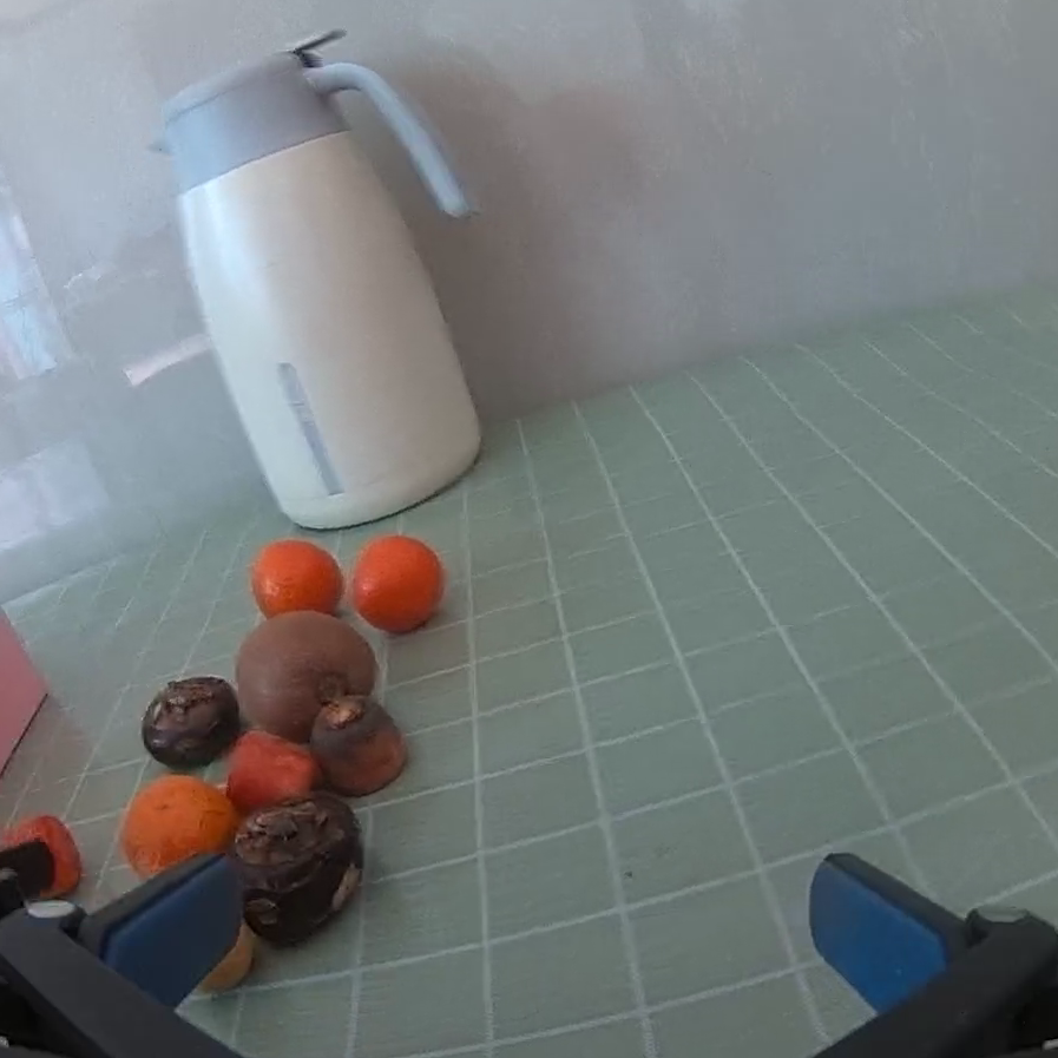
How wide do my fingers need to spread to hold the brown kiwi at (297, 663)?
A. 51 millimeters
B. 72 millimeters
A.
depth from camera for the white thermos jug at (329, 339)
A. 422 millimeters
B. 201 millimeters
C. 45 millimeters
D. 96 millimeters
A.
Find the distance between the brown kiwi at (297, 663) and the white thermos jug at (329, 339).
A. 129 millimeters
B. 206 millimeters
B.
